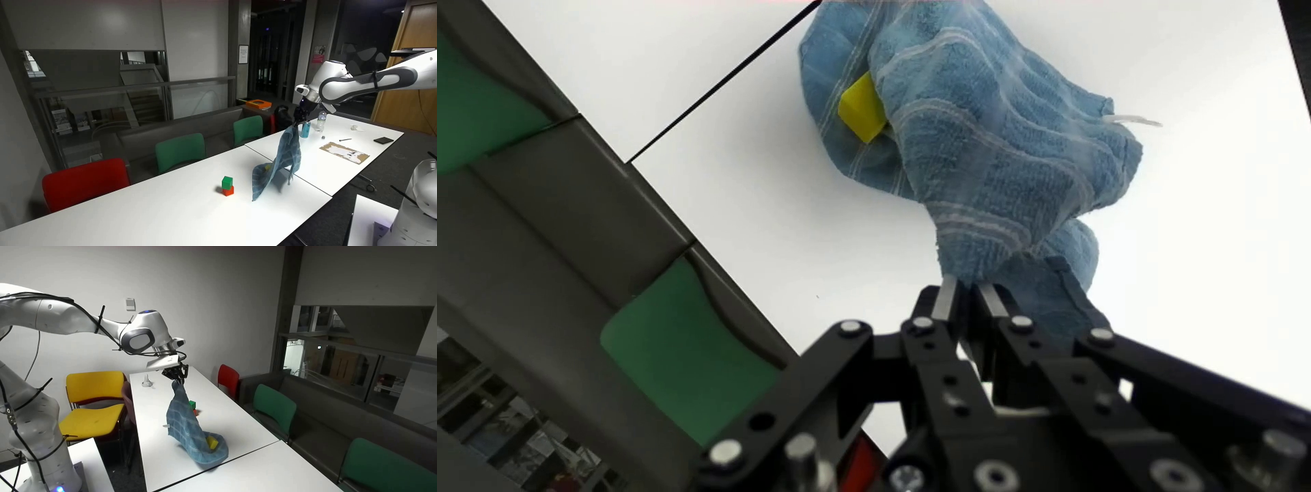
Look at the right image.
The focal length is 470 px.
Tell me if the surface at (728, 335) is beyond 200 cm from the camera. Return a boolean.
false

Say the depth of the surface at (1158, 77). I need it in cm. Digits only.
45.0

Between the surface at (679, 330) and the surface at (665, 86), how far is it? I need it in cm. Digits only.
66.8

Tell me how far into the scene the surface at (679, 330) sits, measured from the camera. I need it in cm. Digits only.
111.0

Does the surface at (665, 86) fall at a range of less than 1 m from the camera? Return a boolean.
true

